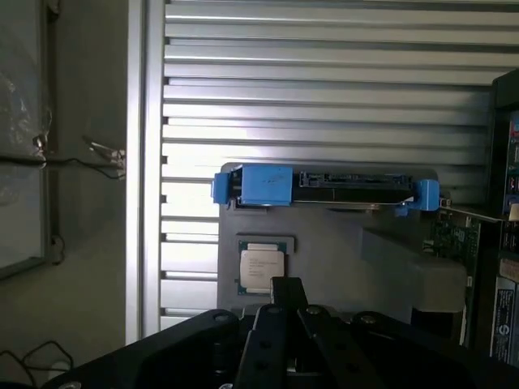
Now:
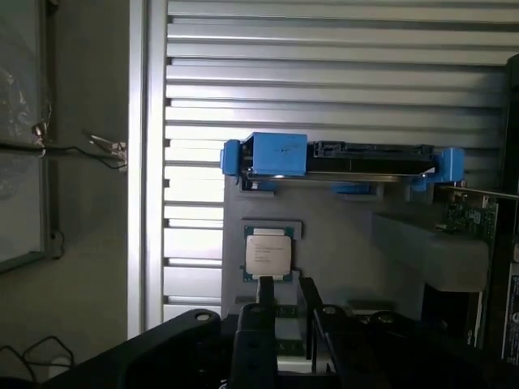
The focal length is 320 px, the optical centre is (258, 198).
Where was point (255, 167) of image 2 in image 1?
[243, 197]
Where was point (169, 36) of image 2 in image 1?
[166, 56]
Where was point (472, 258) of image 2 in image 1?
[451, 280]
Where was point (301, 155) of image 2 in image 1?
[287, 185]
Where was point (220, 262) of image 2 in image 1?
[215, 276]
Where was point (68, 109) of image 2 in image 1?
[69, 116]
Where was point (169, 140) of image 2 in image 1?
[166, 157]
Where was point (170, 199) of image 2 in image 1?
[167, 214]
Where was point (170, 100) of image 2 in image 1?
[167, 118]
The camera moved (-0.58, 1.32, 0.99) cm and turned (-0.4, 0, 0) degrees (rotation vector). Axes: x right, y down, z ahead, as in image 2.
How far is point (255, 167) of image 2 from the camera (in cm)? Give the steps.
Match in image 1: (243, 197)
Lens distortion: small
With the camera's turn undone = (243, 197) rotated by (0.4, 0, 0) degrees = (243, 195)
Disparity in y = 195 - 167 = 28 px
Pixels from centre = 195 - 198 = -3 px
Depth = (focal length * move down - pixels from centre * move ahead) / disparity = (320 * 1.32 - (-3) * 0.99) / 28 = (422.4 - (-2.97)) / 28 = 425.37 / 28 = 15.2 cm
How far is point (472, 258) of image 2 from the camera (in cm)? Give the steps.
Match in image 1: (451, 280)
Lens distortion: small
With the camera's turn undone = (451, 280) rotated by (0.4, 0, 0) degrees = (451, 278)
Disparity in x = 451 - 472 = -21 px
Pixels from centre = 451 - 258 = 193 px
Depth = (focal length * move right - pixels from centre * move ahead) / disparity = (320 * (-0.58) - 193 * 0.99) / (-21) = (-185.6 - 191.07) / (-21) = -376.67 / (-21) = 17.9 cm
